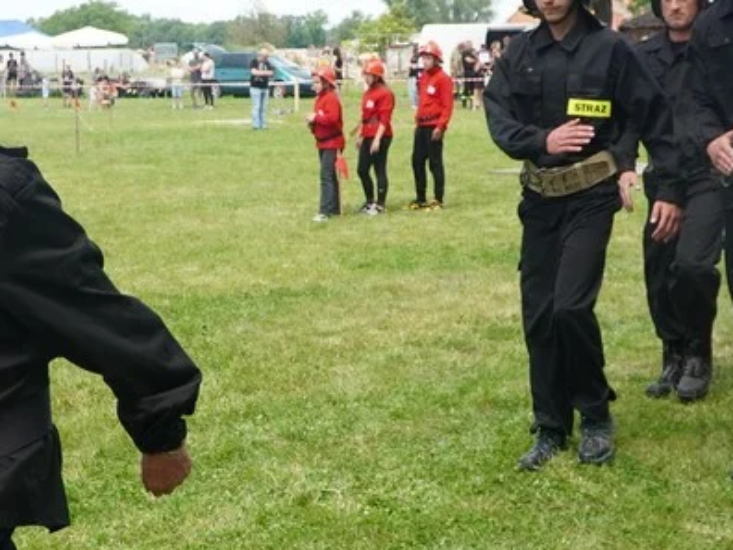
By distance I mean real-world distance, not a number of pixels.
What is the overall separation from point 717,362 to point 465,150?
18.1 meters

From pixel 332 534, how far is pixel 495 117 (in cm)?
219

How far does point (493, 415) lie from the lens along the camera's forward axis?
318 inches

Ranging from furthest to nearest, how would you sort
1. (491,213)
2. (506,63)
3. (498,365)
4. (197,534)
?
(491,213)
(498,365)
(506,63)
(197,534)

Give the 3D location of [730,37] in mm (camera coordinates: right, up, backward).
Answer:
(1527, 996, -6848)

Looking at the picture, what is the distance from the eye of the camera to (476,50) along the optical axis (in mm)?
44883

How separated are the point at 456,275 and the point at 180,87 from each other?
37877 millimetres

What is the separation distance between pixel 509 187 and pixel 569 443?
44.0ft

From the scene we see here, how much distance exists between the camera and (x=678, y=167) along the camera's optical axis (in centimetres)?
731

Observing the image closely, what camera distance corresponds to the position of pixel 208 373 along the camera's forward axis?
9346 millimetres

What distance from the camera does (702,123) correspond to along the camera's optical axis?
6971 millimetres

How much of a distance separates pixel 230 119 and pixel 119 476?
1288 inches

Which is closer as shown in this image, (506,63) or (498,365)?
(506,63)

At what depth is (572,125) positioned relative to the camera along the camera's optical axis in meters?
7.00

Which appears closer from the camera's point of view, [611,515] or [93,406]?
[611,515]

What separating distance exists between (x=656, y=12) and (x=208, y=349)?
3482mm

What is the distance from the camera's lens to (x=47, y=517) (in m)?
3.38

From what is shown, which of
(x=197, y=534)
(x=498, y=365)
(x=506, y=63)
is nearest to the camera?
(x=197, y=534)

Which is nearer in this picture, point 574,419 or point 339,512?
point 339,512

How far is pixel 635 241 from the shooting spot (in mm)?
14828

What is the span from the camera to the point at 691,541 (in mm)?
6032

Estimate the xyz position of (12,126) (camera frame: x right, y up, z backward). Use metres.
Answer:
(-8.87, 3.71, -38.39)

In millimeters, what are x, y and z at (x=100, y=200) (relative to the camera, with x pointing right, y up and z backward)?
(-3432, 957, -19869)
